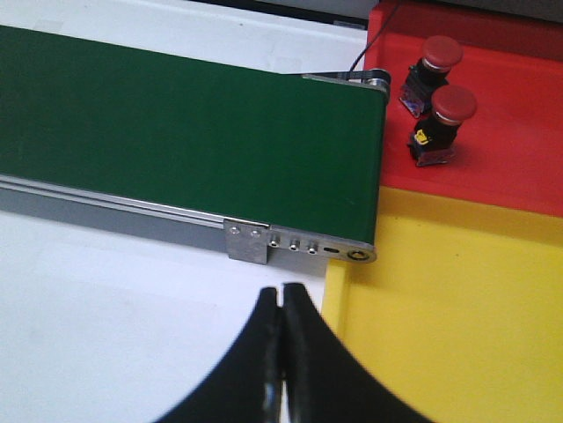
Prompt: Suppose two copies of the yellow tray at 452,319 slid sideways at the same speed in opposite directions. Which way, left or right, is the one that exits the photo last going?
Response: left

Prompt: If the robot was trying to centre the yellow tray at 452,319, did its aim overshoot to the right?
Response: no

Prompt: Want the red button at 454,101 farther from the image centre? Push it from which side, left or right?
Response: left

